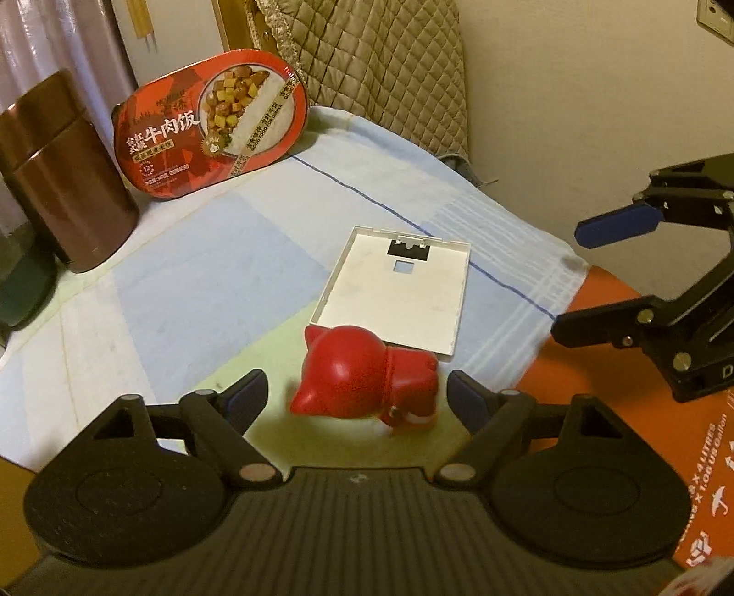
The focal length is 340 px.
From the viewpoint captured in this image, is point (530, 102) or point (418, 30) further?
point (530, 102)

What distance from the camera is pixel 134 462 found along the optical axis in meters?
0.054

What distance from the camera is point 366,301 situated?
214mm

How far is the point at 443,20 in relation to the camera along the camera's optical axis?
46.2cm

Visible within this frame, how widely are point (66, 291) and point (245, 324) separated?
234 mm

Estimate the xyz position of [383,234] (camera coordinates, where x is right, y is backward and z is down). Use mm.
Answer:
(18, -247, -41)

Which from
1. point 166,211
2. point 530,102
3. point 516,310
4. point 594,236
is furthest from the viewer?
point 530,102

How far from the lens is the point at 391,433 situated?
16.3 centimetres

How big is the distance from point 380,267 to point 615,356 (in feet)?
0.555

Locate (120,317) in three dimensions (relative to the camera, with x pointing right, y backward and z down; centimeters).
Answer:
(-19.3, -22.9, 2.1)

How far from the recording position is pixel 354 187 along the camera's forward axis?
0.956ft

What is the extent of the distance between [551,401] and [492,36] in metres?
0.708

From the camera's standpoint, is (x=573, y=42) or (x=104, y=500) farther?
(x=573, y=42)

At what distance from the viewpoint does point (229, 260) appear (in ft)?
0.830

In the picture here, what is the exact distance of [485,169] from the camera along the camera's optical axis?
2.533ft

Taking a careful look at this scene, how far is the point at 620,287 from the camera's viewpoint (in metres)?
0.197

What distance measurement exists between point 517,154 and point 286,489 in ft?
2.650

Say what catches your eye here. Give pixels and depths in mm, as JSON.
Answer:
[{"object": "empty white tray", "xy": [395, 294], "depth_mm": 215}, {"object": "tabletop", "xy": [184, 257], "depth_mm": 262}, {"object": "red cat figurine", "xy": [367, 381], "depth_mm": 142}]
